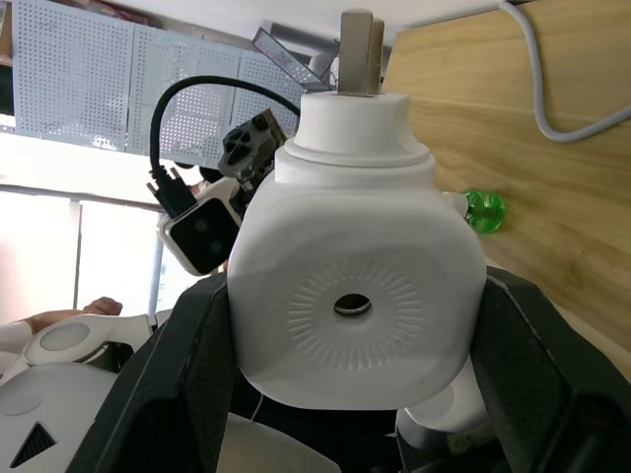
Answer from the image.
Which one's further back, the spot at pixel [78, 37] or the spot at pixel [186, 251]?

the spot at pixel [78, 37]

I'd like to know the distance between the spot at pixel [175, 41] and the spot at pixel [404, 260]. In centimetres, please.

137.3 cm

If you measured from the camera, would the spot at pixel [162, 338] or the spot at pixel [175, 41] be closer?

the spot at pixel [162, 338]

